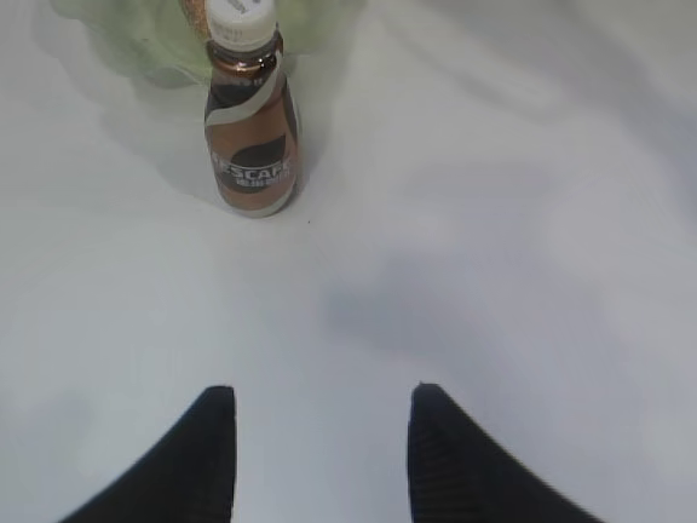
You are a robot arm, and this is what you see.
whats the distance gripper tips -> the coffee bottle at pixel column 249, row 121
[m] 0.227
